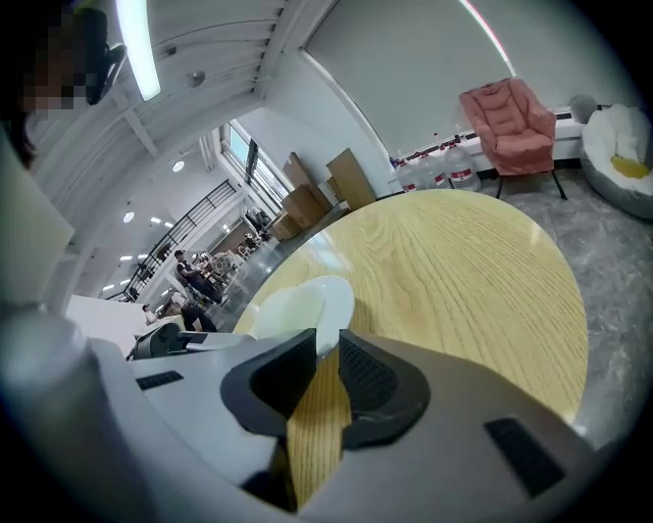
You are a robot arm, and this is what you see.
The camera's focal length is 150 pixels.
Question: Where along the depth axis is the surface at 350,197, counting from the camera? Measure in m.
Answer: 2.30 m.

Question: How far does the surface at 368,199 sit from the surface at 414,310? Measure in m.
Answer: 2.19 m.

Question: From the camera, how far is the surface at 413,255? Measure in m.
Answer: 0.16 m.

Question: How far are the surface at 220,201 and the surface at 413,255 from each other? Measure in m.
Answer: 6.16 m.

